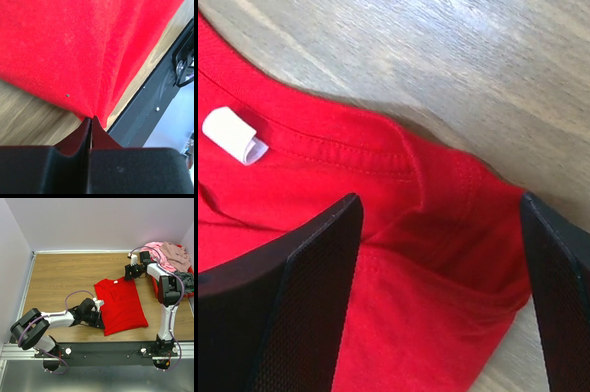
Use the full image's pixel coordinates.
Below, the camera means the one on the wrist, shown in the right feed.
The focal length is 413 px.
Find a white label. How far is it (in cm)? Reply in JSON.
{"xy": [234, 134], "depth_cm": 17.4}
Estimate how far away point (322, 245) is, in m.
0.107
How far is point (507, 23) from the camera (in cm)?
14.3
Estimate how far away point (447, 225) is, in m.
0.160
